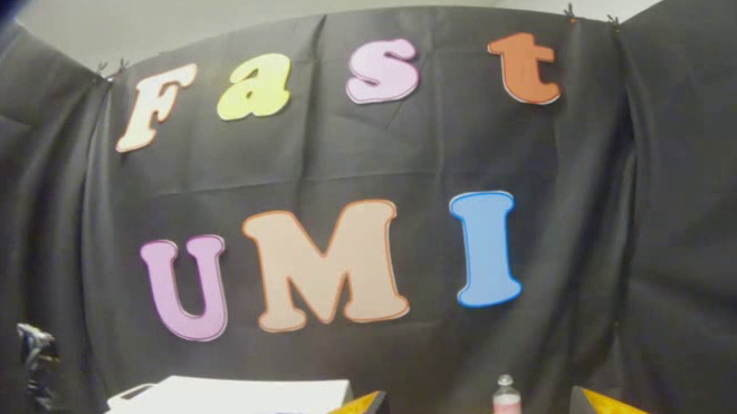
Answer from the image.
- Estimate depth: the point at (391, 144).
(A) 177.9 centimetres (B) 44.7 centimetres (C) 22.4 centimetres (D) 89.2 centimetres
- (D) 89.2 centimetres
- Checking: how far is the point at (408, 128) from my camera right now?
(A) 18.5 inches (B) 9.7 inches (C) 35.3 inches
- (C) 35.3 inches
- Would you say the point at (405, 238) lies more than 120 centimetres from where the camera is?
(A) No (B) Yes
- (A) No
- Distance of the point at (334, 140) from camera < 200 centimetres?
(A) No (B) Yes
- (B) Yes
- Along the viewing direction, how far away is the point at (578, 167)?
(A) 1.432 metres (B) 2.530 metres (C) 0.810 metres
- (C) 0.810 metres
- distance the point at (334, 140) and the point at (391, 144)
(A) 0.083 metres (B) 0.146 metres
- (B) 0.146 metres
